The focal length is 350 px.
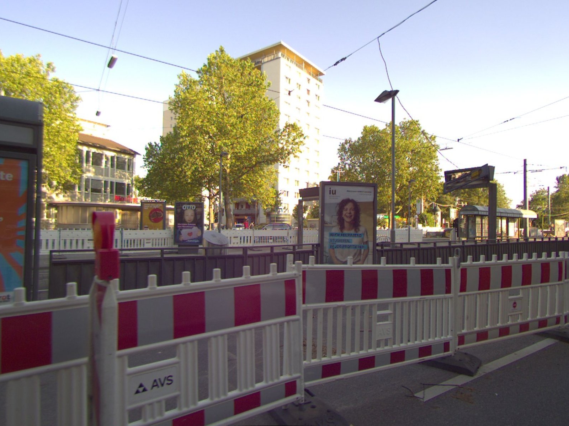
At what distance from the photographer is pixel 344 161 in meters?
60.9

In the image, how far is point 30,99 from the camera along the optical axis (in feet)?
15.3

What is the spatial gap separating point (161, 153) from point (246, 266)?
39346 millimetres

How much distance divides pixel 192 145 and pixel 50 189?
18.7 metres

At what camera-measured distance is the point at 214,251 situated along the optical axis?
588 centimetres

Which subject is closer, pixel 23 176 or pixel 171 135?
pixel 23 176

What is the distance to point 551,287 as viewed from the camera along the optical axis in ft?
15.3

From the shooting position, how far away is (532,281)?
4.43 meters

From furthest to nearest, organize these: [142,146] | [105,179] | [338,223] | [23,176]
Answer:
[105,179] > [142,146] > [338,223] > [23,176]

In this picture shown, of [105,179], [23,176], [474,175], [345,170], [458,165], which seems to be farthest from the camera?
[345,170]

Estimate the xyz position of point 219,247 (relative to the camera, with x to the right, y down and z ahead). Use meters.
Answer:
(-1.09, 0.55, 5.83)

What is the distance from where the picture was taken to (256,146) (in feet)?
140

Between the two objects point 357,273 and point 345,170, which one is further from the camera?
point 345,170

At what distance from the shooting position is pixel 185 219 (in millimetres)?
15532

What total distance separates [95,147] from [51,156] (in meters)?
17.0

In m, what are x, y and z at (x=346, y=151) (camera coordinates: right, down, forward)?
(10.64, -10.19, 60.36)

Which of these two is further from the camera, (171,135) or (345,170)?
(345,170)

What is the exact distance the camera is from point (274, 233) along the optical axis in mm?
19183

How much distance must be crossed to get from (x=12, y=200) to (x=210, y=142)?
32355mm

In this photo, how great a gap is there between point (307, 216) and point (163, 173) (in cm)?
3276

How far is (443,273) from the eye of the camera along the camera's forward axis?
3677mm

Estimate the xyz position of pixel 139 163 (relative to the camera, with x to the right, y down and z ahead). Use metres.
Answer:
(-18.35, -6.00, 44.11)

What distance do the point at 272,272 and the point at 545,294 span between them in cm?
416
